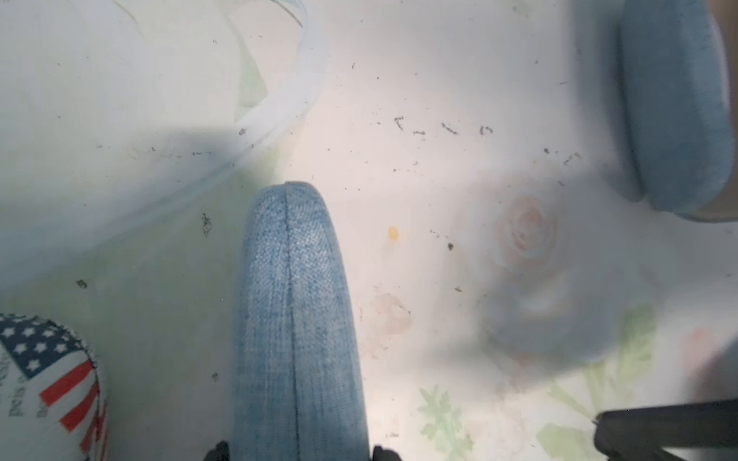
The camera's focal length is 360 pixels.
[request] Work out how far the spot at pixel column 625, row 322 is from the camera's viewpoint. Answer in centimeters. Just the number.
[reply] 23.9
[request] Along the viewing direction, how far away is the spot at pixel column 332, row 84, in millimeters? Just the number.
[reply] 173
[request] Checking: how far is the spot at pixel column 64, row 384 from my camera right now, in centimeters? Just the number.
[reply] 7.8
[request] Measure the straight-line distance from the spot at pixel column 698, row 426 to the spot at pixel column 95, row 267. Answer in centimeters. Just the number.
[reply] 20.6
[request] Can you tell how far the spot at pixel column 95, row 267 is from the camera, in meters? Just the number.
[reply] 0.110
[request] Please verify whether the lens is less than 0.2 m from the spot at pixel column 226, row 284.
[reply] Yep.
